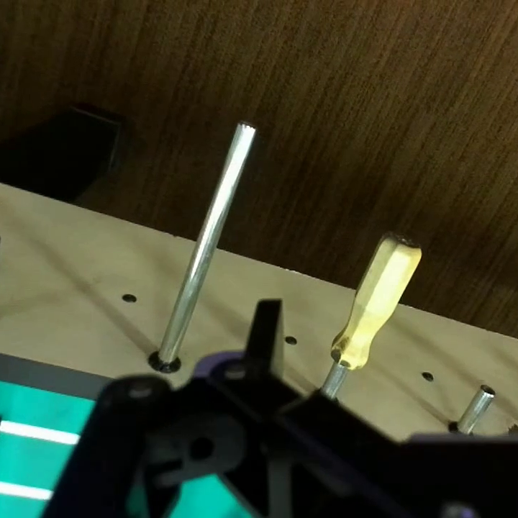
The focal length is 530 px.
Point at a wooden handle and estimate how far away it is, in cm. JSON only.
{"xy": [398, 254], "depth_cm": 41.2}
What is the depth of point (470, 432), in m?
0.517
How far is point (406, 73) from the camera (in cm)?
117.9
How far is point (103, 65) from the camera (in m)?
1.096
